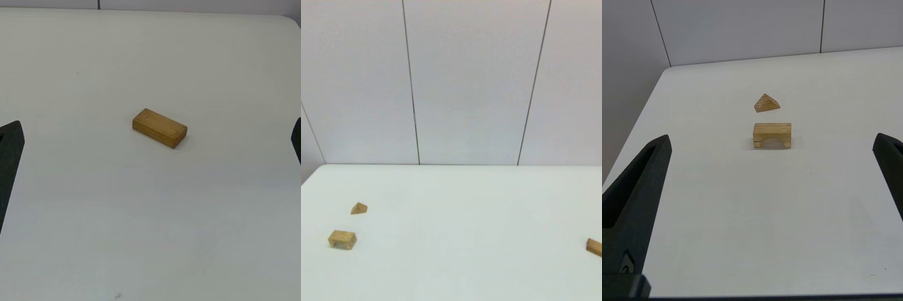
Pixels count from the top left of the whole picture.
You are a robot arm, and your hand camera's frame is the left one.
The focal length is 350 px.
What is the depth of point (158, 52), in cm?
55.7
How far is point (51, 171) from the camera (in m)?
0.372
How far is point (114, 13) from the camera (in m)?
0.665
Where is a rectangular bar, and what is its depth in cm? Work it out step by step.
Position in the image: (159, 127)
Edge pixels: (136, 116), (183, 139)
Size in the image = sqrt((183 - 136)**2 + (139 - 116)**2) = 52 px
Actual size ~ 6.2 cm
Distance from the camera = focal length * actual size / size in the image = 350 * 6.2 / 52 = 41.7 cm
